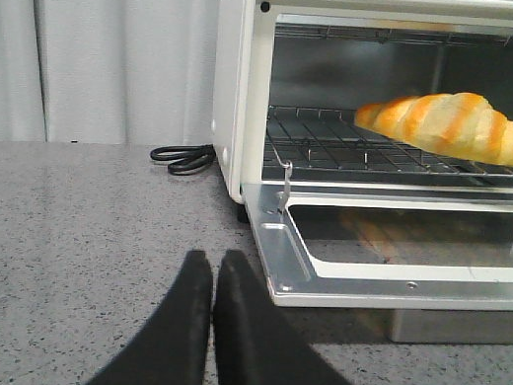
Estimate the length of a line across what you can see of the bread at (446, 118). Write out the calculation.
Actual size ~ 5.4 cm
Endpoints: (441, 153), (451, 94)
Size in pixels = sqrt((451 - 441)**2 + (153 - 94)**2) = 60 px
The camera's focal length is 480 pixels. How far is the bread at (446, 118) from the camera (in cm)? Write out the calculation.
Distance from the camera = focal length * actual size / size in pixels = 480 * 5.4 / 60 = 43.2 cm
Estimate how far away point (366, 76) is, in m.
0.628
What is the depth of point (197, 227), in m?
0.428
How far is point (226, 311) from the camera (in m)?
0.086
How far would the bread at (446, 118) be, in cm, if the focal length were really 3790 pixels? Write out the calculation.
Distance from the camera = focal length * actual size / size in pixels = 3790 * 5.4 / 60 = 341.1 cm
